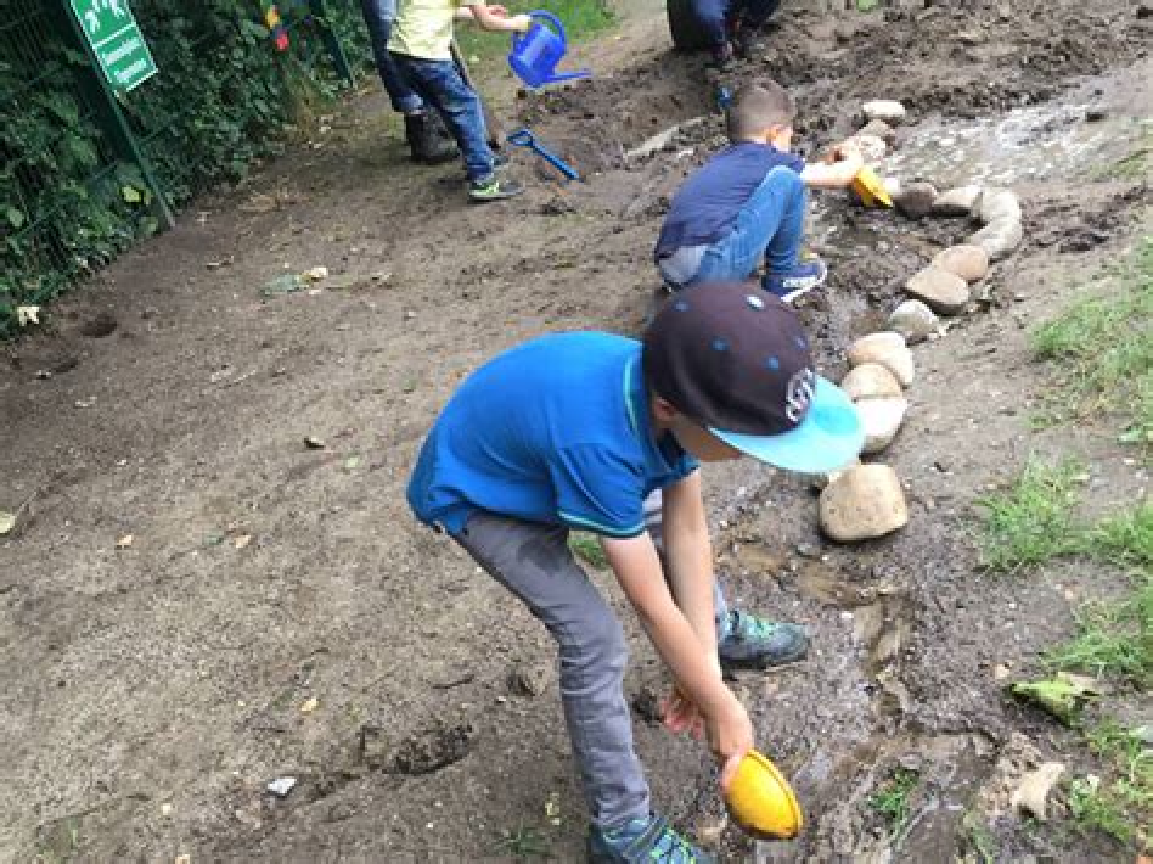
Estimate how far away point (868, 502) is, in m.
2.779
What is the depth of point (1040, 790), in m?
2.004
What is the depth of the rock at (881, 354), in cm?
343.8
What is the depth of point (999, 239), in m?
4.016
